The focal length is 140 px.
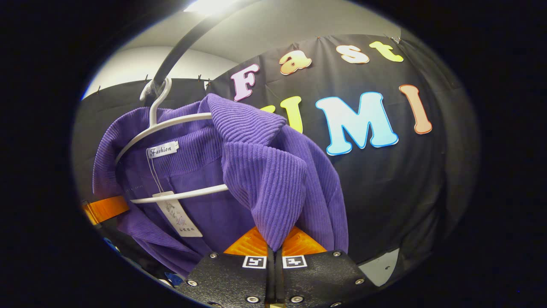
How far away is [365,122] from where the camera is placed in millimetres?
515

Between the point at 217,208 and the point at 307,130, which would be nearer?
the point at 217,208

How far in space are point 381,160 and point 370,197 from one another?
0.216 metres

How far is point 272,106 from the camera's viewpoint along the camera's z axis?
0.807m

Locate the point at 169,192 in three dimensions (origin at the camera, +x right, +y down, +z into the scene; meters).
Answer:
(-0.139, 0.053, 0.135)

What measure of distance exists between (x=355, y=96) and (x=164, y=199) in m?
0.800

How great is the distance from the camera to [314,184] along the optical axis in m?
0.125

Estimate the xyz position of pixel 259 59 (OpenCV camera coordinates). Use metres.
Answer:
(-0.122, -0.901, 0.832)

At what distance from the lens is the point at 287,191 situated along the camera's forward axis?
9.1 centimetres

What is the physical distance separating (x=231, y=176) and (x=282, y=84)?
33.99 inches

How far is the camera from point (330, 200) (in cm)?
14.2

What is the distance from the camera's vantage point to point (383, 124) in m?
0.465

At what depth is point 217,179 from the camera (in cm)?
15.1

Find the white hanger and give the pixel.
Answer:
(170, 123)

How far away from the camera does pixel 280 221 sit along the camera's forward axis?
0.282 ft

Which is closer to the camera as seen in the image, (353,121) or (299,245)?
(299,245)

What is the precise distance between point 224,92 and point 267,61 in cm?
48.8

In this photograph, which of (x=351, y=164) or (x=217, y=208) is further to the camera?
(x=351, y=164)
